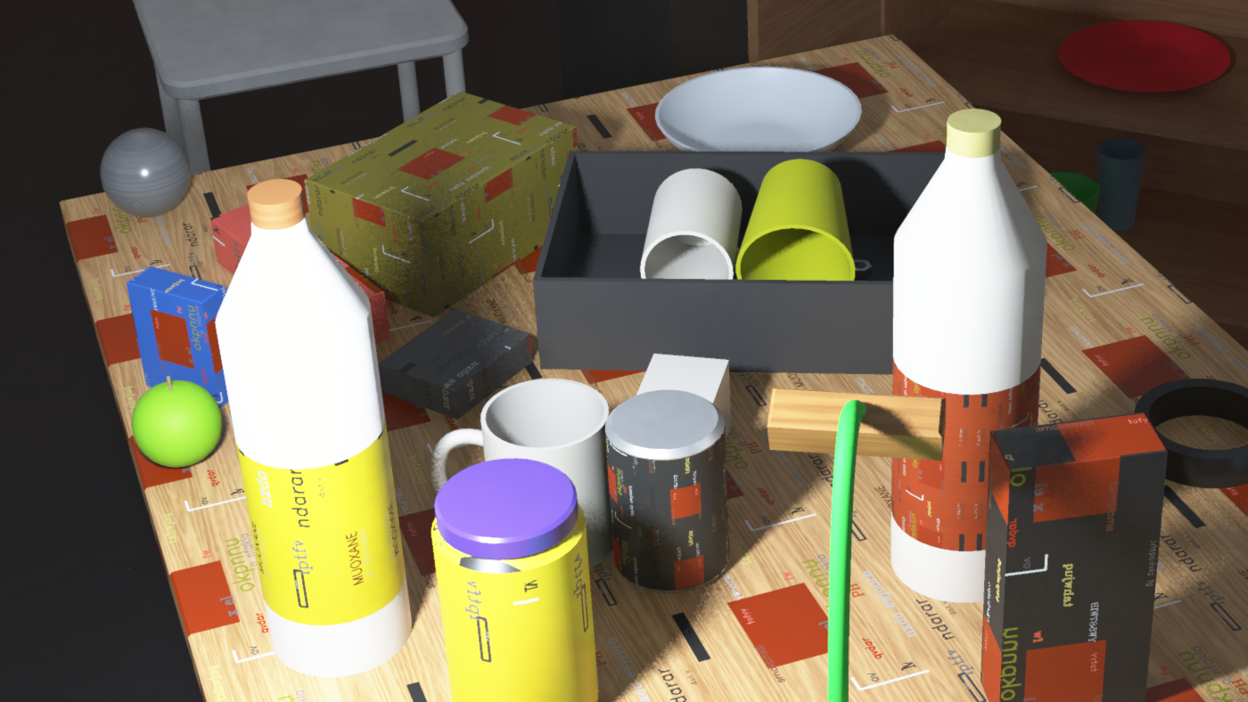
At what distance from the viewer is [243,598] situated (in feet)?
4.812

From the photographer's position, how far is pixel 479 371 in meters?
1.632

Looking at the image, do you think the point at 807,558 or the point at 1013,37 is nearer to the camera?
the point at 807,558

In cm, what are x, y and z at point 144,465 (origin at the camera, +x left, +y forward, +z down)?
(33.3, 159.9, 8.0)

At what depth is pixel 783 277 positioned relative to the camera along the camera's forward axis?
5.526 feet

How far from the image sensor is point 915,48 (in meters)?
3.045

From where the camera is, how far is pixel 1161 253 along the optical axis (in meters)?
3.045

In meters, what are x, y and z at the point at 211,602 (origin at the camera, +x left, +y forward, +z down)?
(0.263, 1.464, 0.160)

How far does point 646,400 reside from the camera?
1436 millimetres

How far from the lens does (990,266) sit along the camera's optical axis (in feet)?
4.263

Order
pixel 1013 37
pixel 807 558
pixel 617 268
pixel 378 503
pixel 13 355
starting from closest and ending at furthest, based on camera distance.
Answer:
1. pixel 378 503
2. pixel 807 558
3. pixel 617 268
4. pixel 1013 37
5. pixel 13 355

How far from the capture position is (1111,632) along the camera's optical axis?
130.2 centimetres

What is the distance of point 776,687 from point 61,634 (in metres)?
1.733

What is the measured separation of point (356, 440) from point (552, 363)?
37.1cm

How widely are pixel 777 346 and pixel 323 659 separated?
1.416ft

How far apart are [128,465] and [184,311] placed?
164.2cm

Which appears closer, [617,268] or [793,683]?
[793,683]
